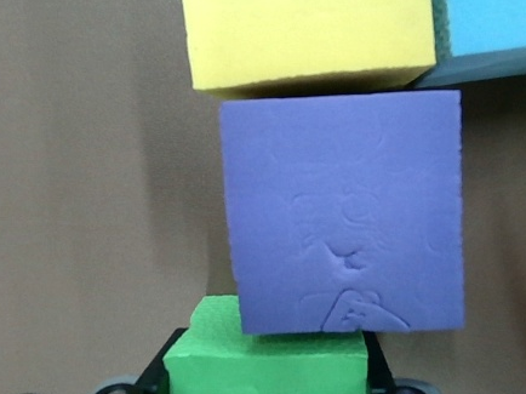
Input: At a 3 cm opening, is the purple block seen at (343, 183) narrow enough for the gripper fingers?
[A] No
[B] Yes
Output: [A] No
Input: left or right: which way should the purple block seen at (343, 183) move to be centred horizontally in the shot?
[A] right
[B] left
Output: [B] left
